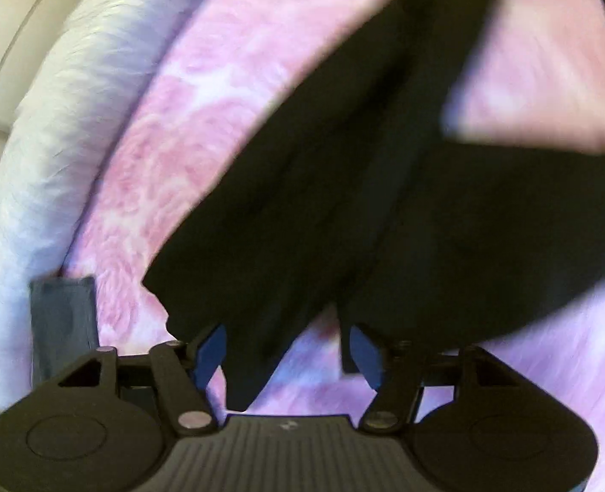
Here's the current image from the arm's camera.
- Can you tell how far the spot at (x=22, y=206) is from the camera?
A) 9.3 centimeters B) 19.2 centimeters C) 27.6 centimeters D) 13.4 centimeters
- C
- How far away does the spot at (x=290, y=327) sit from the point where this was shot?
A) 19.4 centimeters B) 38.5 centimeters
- A
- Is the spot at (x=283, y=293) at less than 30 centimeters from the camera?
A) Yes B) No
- A
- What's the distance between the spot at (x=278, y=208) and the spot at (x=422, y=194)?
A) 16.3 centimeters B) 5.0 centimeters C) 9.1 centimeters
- C
